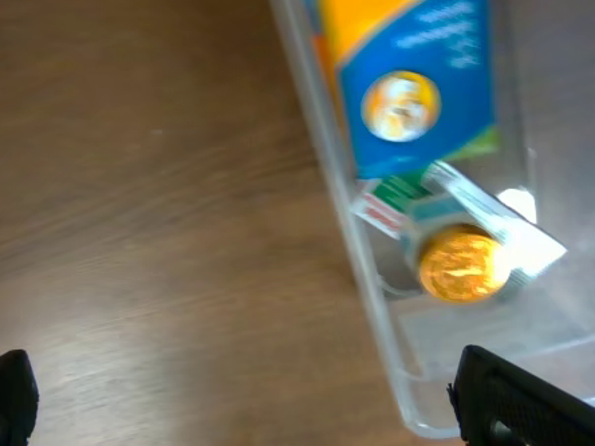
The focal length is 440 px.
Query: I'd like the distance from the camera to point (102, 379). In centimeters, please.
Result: 33.8 cm
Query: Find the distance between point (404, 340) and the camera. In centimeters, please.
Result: 33.5 cm
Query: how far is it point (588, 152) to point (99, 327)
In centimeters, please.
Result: 35.4 cm
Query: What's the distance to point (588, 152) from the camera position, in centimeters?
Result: 28.6 cm
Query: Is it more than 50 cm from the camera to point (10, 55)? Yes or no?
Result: No
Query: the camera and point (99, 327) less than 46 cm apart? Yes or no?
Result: Yes
